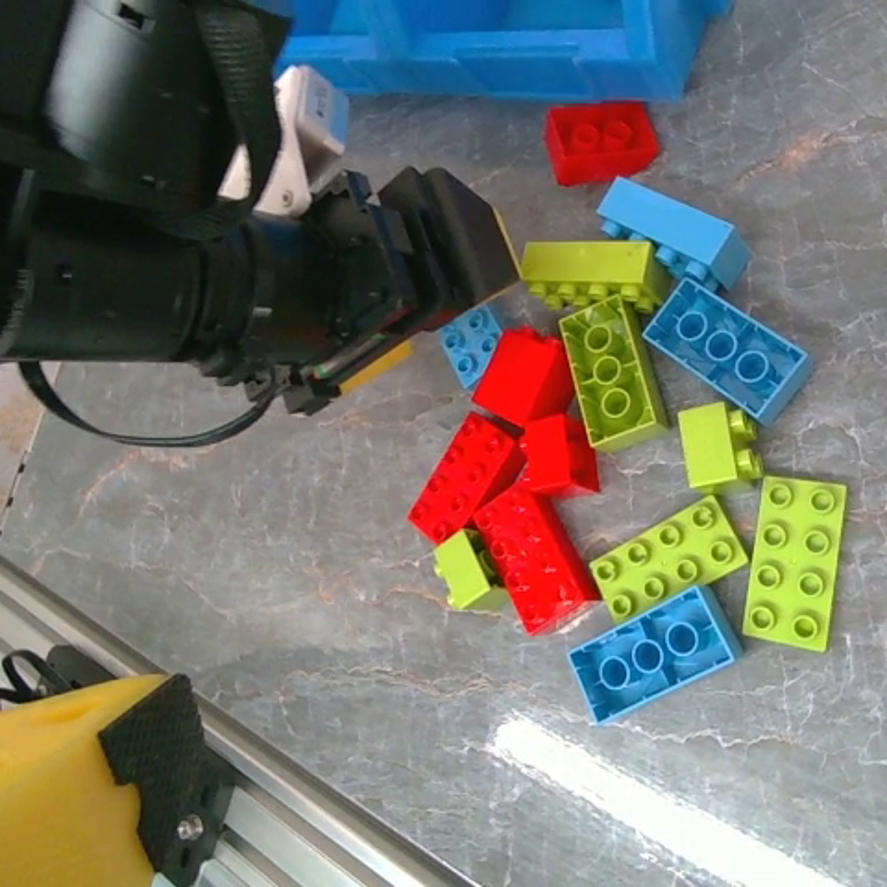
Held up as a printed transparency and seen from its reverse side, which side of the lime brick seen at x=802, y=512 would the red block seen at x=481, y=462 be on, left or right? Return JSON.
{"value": "right"}

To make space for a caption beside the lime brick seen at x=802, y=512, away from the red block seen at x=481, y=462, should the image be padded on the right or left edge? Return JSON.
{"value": "right"}

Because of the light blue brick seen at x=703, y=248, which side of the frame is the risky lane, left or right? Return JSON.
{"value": "right"}

